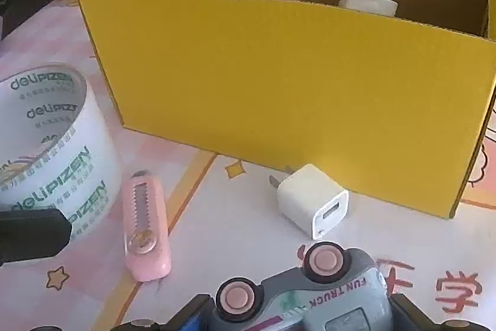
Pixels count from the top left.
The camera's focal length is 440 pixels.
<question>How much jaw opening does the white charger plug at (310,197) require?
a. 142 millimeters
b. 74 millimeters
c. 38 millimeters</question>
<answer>c</answer>
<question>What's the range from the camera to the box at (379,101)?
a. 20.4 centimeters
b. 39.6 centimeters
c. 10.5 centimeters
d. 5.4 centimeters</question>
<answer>a</answer>
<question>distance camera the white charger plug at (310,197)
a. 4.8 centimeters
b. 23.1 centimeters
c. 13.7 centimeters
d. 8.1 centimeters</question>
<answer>b</answer>
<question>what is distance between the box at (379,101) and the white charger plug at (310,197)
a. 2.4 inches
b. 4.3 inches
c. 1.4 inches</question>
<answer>a</answer>
